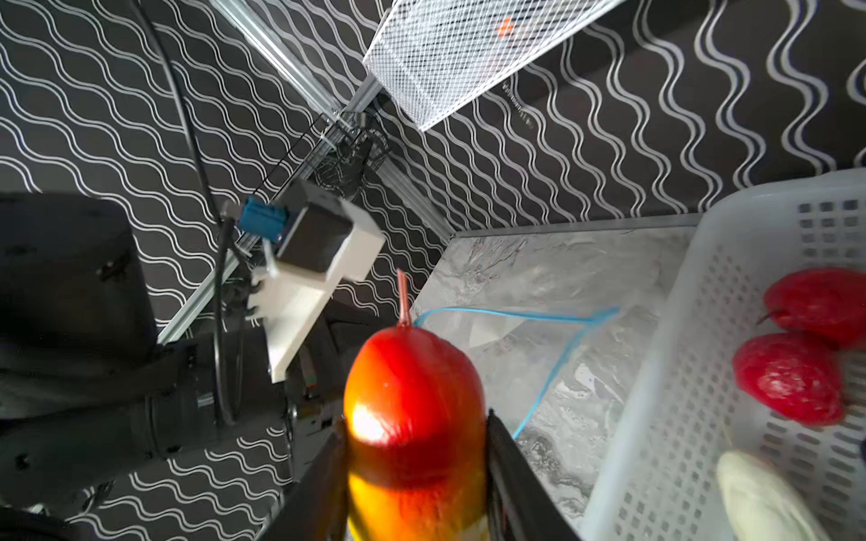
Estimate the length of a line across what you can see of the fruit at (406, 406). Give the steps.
True size ≈ 4.0 cm
Edges: (343, 407), (484, 405)
Size in the image = √((484 − 343)² + (407 − 405)²) = 141 px
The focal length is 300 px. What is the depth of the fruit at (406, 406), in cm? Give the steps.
Depth = focal length × true size ÷ size in the image = 300 × 4.0 ÷ 141 = 8.5 cm
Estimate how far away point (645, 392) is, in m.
0.230
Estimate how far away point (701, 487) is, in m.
0.234
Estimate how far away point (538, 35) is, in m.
0.229
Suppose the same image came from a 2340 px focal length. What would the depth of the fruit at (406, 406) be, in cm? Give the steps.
Depth = focal length × true size ÷ size in the image = 2340 × 4.0 ÷ 141 = 66.4 cm
